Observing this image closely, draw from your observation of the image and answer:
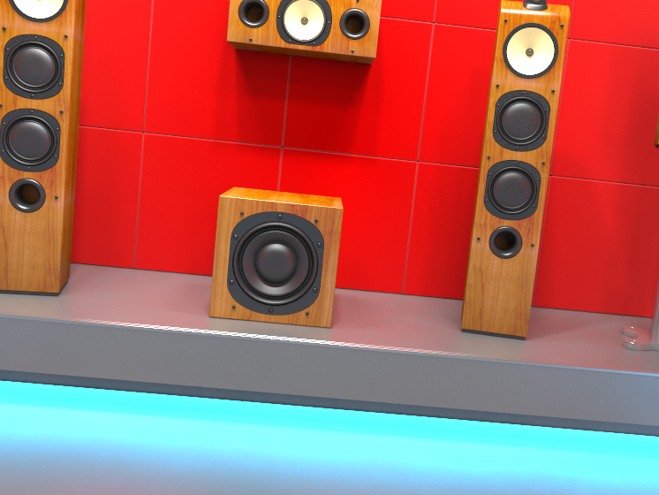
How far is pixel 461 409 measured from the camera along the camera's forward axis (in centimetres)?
239

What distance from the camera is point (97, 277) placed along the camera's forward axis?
107 inches

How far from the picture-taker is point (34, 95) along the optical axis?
2502mm

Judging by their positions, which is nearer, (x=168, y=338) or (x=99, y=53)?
(x=168, y=338)

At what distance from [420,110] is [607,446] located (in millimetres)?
1312

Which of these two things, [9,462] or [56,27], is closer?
[9,462]

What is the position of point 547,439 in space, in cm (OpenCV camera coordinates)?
(64, 56, 228)

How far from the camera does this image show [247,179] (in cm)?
287

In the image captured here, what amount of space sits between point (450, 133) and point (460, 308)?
64cm

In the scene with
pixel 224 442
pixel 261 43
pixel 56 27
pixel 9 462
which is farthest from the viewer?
pixel 261 43

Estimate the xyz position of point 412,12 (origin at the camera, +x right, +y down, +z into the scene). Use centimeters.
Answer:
(30, -84, 279)

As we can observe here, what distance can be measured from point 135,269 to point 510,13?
1598 mm

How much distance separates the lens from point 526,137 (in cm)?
232

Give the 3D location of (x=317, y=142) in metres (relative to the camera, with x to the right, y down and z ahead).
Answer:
(-0.04, -0.38, 2.85)

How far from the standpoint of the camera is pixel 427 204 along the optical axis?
9.47 ft

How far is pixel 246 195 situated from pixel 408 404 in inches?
30.3

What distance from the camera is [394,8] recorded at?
2784 millimetres

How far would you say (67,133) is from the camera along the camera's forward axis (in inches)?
91.3

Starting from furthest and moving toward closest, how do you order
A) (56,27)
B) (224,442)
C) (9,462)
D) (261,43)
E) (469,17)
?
(469,17)
(261,43)
(56,27)
(224,442)
(9,462)

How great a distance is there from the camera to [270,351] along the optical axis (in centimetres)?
215

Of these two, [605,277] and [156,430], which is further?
[605,277]

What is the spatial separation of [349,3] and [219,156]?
0.73m

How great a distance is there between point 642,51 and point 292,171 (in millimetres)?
1355
